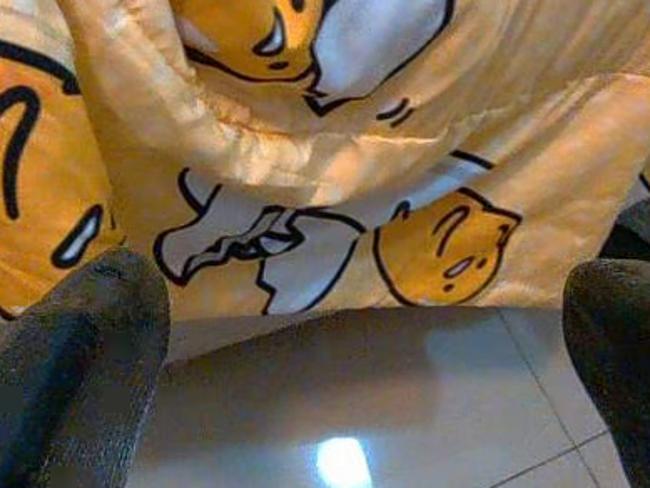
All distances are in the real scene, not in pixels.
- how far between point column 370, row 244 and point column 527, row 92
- Approx. 16.7 cm.
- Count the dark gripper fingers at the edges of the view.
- There are two dark gripper fingers.
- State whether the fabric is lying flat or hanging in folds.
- Hanging in folds.
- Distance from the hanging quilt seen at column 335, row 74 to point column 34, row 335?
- Approx. 32.6 cm.
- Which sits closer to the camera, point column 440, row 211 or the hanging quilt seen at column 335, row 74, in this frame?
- The hanging quilt seen at column 335, row 74.
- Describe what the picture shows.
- A yellow-orange fabric printed with cartoon eggs hangs above a shiny tiled floor, with two dark gripper fingers at the sides.
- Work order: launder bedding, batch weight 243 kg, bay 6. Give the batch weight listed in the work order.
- The batch weight is 243 kg.
